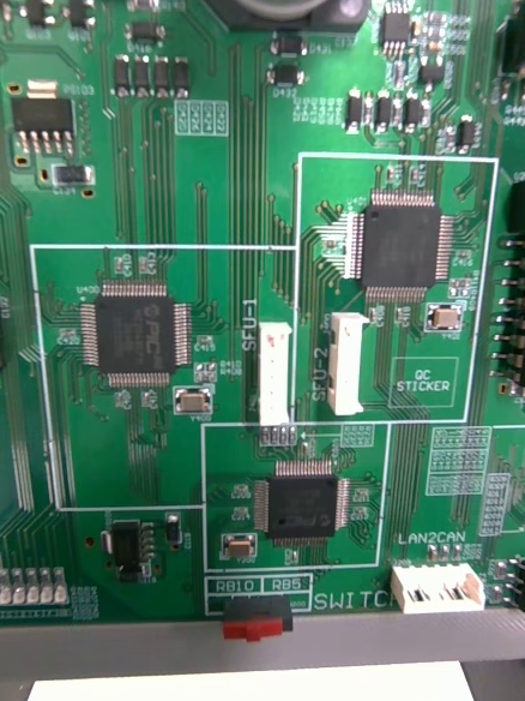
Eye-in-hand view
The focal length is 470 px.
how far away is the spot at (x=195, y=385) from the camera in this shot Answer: approximately 63 millimetres
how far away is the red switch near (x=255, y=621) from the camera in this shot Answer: approximately 66 millimetres
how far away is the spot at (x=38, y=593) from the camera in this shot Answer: approximately 68 millimetres
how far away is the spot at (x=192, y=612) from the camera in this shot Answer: approximately 71 millimetres
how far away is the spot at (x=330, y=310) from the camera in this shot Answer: approximately 62 millimetres
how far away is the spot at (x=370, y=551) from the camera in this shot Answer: approximately 71 millimetres
